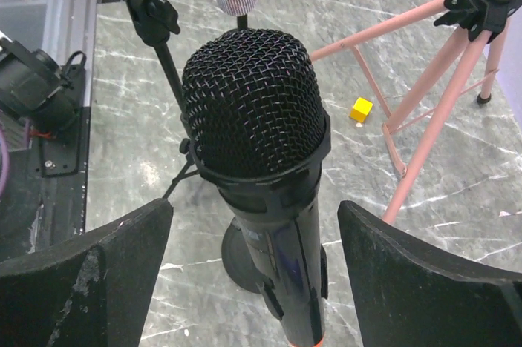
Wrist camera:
### Rotate the picture 90 degrees clockwise: which edge, bottom or top, is the black clip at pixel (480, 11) now closer to?
bottom

### Would a robot that believes the black clip is further right than the black microphone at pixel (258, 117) in this view be mistaken?
no

### Suppose someone stood far beyond both objects, looking straight back toward the camera. Which would be farther from them, the black microphone or the black clip?
the black microphone

### Suppose the black clip were placed in the black microphone's spot. Would it appear smaller in the camera image than it does now?
no

### Counting pixel rows from the top of the image, which of the black clip or the black microphone has the higher row index?
the black microphone

